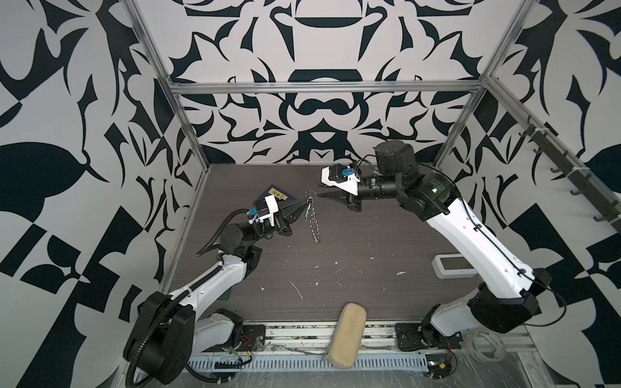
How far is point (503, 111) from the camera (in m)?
0.831
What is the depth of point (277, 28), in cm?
80.4
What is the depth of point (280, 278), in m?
0.878
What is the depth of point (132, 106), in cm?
77.7
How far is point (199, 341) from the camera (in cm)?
52.4
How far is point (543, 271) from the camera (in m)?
0.417
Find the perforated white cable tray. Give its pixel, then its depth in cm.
(224, 362), 74.0 cm
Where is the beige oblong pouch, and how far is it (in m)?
(347, 337), 0.729 m
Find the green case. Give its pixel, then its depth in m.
(224, 296), 0.826 m
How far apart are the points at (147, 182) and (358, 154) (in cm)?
91.0
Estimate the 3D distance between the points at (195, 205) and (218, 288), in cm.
70.6
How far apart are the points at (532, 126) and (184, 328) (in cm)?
99.5
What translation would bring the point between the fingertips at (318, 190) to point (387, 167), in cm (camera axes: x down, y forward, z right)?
-4.5, -12.4, 13.1
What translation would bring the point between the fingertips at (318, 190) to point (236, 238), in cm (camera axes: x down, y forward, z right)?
10.6, -5.7, -18.3
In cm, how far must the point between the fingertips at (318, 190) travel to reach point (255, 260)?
24.0
